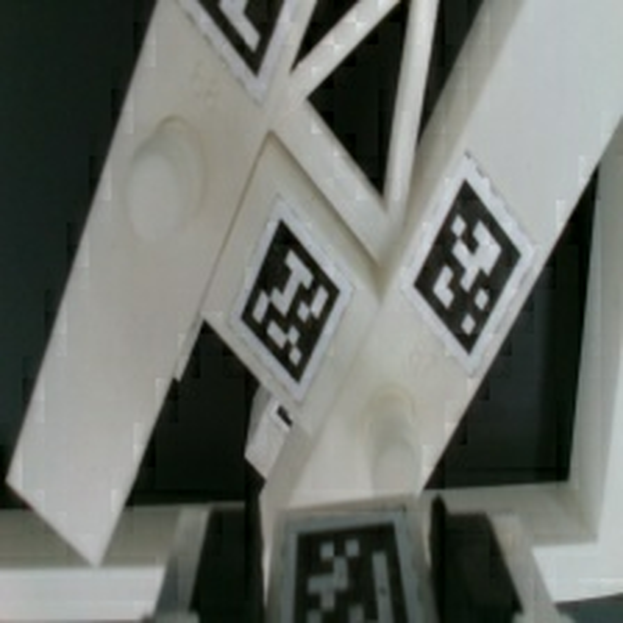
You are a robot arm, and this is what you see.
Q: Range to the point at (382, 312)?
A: 126 mm
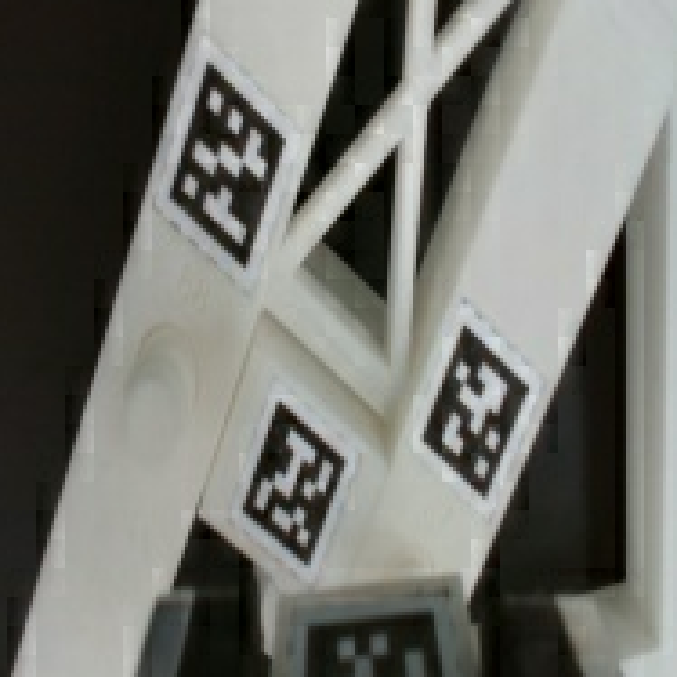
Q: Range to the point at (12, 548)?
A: 258 mm
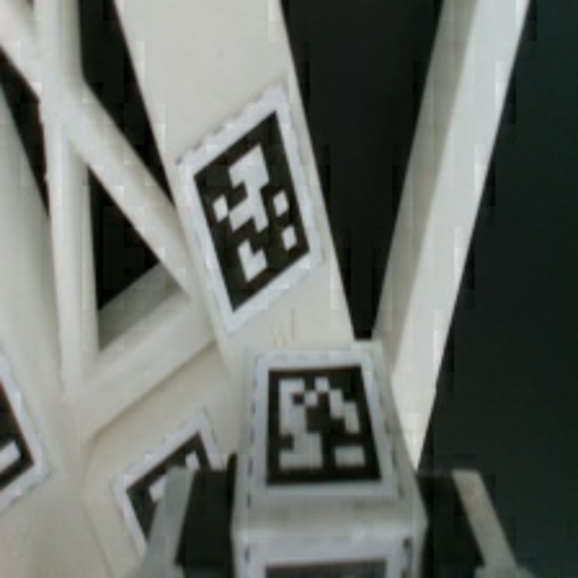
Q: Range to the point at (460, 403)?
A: 212 mm
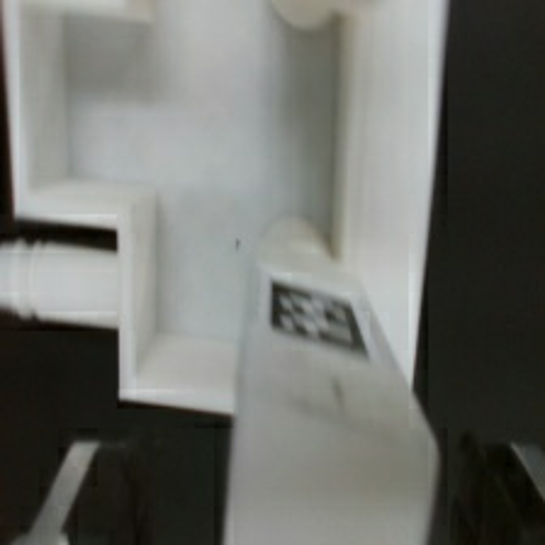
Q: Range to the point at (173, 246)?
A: 142 mm
